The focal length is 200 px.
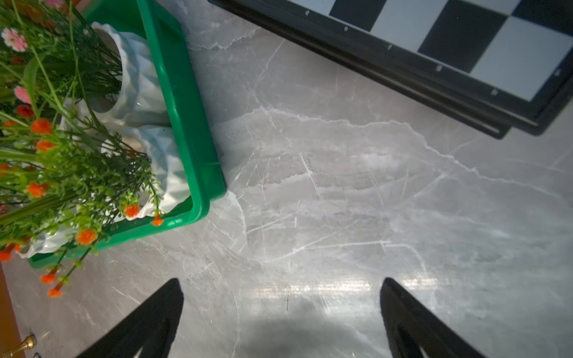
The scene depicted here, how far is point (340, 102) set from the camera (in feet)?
0.647

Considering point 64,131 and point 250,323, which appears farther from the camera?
point 250,323

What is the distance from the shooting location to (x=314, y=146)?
0.210 metres

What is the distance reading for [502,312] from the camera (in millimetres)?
167

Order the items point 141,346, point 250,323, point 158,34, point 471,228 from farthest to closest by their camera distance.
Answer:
point 250,323 → point 158,34 → point 471,228 → point 141,346

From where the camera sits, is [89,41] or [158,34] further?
[158,34]

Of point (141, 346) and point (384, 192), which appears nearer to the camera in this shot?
point (141, 346)

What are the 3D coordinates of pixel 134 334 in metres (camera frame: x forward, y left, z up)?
(0.066, 0.048, -0.049)

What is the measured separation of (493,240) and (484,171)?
0.054 m

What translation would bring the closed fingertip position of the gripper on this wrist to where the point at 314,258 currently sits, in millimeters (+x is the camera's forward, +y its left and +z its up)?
(125, -37, -34)

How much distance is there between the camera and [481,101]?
13.1cm

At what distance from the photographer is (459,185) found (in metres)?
0.170

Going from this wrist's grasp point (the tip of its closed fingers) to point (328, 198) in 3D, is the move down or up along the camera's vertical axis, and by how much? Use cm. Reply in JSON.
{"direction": "up", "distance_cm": 2.7}

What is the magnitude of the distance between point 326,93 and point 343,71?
23 mm

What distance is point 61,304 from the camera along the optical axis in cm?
41.9

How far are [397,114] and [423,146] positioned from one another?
0.035 m

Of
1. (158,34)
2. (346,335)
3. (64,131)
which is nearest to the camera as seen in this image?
(64,131)

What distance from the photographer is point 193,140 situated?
0.690 feet

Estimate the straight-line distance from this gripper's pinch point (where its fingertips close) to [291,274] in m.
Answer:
0.148

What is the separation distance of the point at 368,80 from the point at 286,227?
163 millimetres

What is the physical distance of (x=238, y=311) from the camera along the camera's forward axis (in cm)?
26.2

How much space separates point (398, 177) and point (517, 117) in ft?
0.262

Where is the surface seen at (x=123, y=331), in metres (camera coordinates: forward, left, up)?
(0.064, 0.050, -0.047)

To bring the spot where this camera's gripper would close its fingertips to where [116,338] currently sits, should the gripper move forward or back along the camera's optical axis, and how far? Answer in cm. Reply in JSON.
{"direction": "back", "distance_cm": 3.4}

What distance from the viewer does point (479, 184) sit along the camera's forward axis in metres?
0.165

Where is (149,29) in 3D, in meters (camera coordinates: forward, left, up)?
(0.193, 0.125, 0.131)

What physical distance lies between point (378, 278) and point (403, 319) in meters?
0.136
